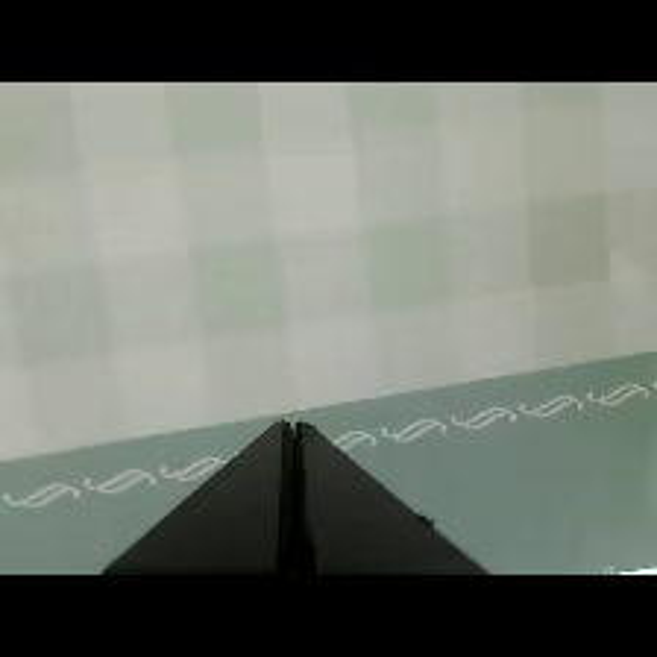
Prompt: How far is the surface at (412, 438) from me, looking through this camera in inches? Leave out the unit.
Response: 13.3

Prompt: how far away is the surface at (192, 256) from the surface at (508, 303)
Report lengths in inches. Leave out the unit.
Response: 5.9

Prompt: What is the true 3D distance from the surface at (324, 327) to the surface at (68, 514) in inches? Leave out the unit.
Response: 5.7

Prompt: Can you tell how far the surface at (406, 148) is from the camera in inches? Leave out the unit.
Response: 12.4

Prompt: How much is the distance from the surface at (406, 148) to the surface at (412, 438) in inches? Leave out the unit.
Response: 5.3

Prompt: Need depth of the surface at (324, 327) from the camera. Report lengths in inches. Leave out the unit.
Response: 12.8

